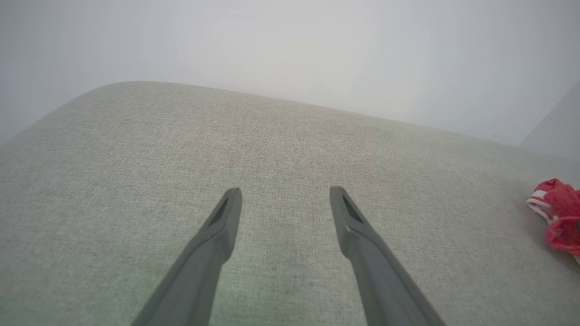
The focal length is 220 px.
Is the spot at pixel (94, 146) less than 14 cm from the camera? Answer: No.
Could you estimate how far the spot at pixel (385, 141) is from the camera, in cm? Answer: Around 26.2 cm.
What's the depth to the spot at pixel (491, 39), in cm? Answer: Around 44.3 cm.
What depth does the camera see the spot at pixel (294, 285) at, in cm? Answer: Around 13.2 cm.
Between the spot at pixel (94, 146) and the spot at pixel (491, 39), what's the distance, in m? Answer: Around 0.697 m.
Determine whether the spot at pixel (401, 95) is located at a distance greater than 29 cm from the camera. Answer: Yes.
